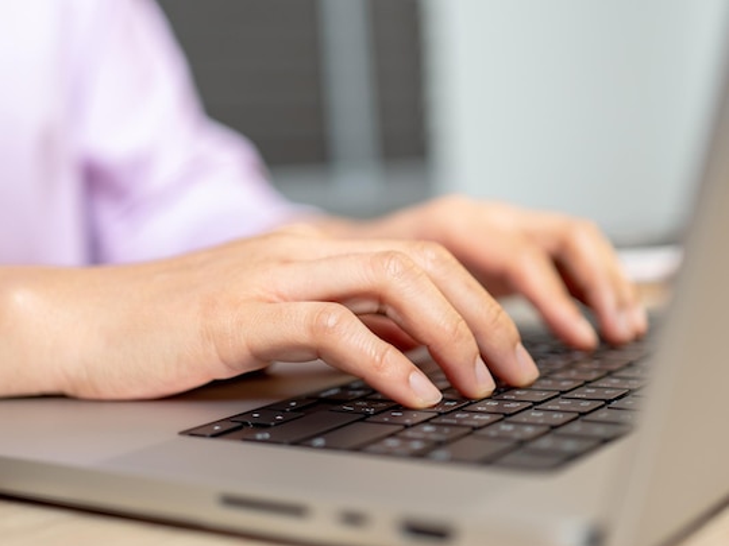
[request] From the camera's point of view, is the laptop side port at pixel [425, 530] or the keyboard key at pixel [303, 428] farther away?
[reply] The keyboard key
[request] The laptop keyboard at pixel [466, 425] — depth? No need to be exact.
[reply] 56 cm
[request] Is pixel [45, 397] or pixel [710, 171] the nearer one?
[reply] Pixel [710, 171]
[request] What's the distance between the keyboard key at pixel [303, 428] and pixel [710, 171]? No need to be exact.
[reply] 19 cm
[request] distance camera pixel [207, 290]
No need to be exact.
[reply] 66 cm
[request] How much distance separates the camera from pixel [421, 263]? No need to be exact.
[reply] 66 cm
